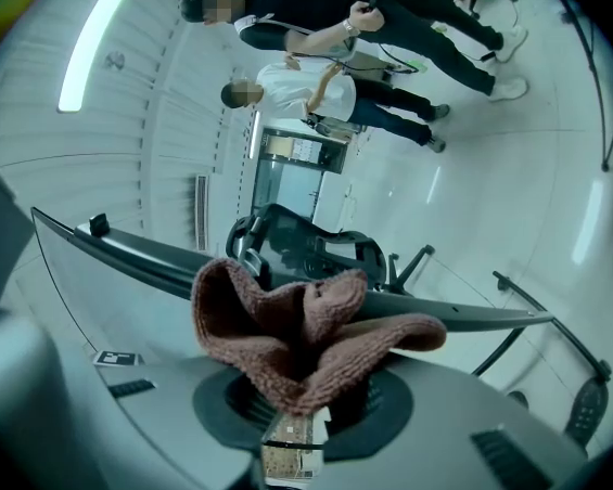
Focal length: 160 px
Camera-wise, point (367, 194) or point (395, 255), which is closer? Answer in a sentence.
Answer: It looks like point (395, 255) is nearer.
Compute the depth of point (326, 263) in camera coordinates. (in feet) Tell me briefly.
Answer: 2.6 ft.
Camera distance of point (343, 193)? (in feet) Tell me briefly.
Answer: About 11.6 ft.
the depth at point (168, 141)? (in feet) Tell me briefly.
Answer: About 5.3 ft.
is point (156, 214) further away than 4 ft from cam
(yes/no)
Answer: yes
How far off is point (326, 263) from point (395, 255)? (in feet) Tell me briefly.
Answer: Best guess: 2.6 ft.
